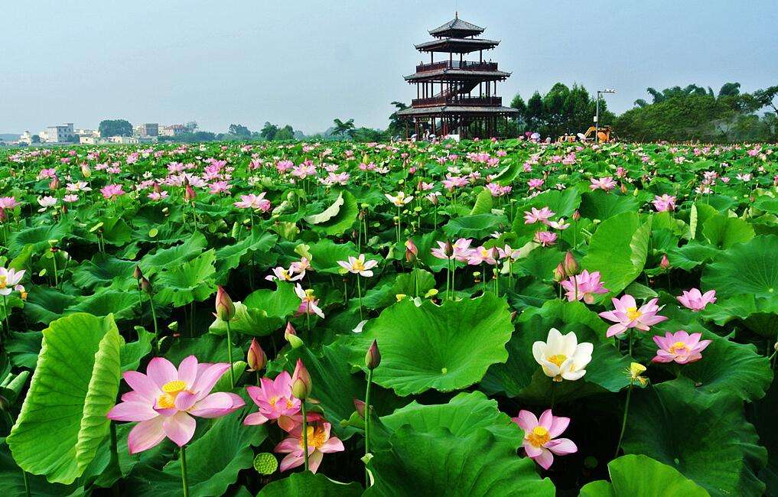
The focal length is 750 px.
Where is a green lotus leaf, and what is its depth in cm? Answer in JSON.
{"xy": [67, 398], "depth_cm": 198.2}
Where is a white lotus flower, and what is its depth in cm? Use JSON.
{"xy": [562, 355], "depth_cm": 223.1}
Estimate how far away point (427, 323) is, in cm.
277.6
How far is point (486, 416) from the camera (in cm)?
208.7
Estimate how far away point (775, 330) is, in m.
2.945
